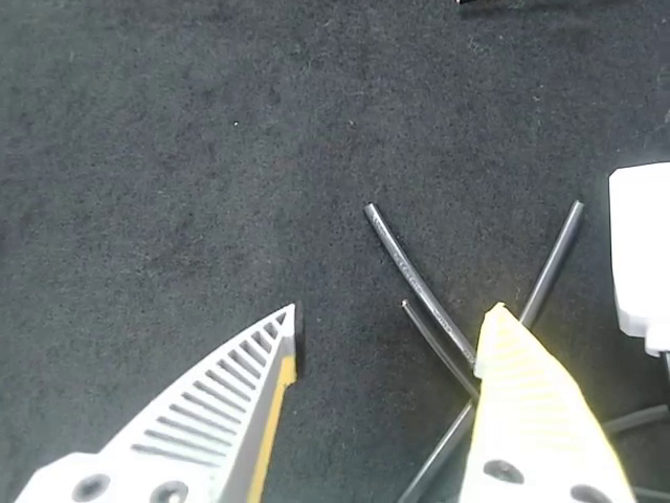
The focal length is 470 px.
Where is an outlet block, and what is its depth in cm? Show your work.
Location: (641, 253)
Edge pixels: (639, 167), (639, 336)
Apparent size = 336 - 167 = 169 px
Actual size ≈ 5.4 cm
Depth = focal length × actual size / apparent size = 470 × 5.4 / 169 = 15.0 cm
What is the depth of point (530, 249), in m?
0.169
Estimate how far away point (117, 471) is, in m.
0.072
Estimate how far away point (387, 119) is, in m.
0.183
